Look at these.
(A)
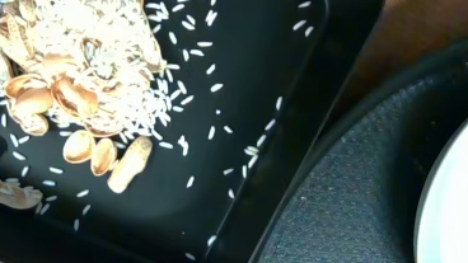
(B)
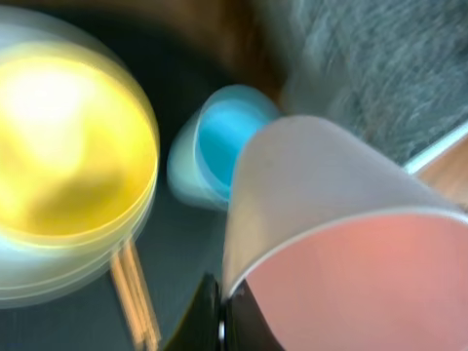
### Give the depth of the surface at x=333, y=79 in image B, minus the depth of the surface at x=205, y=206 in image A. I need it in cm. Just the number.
10.4

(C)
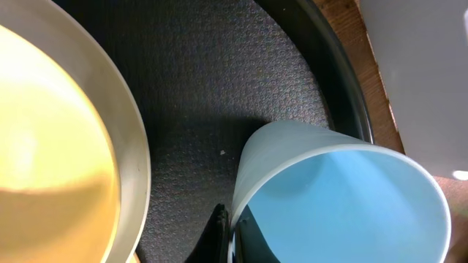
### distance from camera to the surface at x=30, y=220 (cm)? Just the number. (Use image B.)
20.2

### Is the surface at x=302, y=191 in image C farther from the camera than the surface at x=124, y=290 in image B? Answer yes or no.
no

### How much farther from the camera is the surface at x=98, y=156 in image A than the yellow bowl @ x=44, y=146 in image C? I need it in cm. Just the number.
8.7

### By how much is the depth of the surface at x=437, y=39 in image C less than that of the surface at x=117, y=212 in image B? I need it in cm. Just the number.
6.0

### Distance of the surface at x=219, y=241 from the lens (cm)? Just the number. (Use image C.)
6.4

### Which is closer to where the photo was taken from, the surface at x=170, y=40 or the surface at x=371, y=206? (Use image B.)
surface at x=371, y=206

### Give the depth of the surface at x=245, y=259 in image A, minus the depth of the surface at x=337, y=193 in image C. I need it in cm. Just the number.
4.4

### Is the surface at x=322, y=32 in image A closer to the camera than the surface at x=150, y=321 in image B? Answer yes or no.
yes

